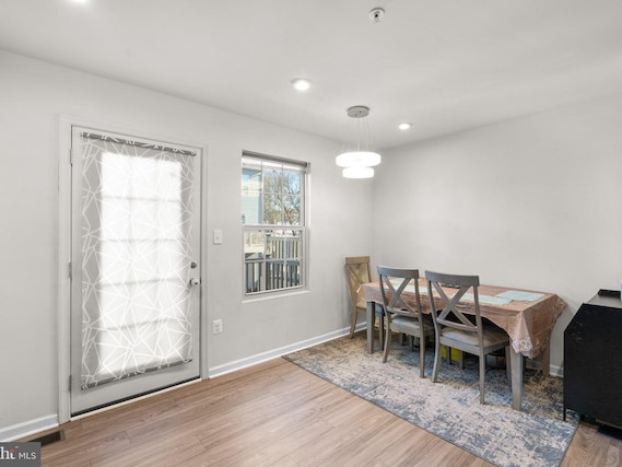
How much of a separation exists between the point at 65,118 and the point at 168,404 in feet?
7.18

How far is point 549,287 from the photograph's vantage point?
10.1 feet

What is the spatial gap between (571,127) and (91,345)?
431cm

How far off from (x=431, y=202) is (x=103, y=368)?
3607 millimetres

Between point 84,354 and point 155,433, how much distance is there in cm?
77

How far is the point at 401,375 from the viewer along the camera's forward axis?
9.79 ft

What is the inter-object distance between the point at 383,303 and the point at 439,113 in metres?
1.90

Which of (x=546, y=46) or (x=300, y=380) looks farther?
(x=300, y=380)

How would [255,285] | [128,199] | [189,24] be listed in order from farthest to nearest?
[255,285]
[128,199]
[189,24]

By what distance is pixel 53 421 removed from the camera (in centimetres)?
227

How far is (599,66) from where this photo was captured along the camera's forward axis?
2.27 m

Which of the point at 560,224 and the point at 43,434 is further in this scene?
the point at 560,224

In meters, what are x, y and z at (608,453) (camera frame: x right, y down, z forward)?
(1.73, 1.28, 1.92)

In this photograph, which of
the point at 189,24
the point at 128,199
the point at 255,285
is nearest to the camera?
the point at 189,24

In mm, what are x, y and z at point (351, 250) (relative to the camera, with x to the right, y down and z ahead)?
(523, 226, 4299)

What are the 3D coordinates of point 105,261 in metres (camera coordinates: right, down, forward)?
(-1.51, 0.21, 2.48)

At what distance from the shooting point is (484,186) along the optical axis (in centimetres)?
352

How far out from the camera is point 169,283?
2.78 metres

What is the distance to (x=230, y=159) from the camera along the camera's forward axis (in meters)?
3.15

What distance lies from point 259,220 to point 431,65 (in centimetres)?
211

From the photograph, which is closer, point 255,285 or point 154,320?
point 154,320

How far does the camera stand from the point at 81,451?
2.02 m

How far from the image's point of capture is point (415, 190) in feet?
13.6
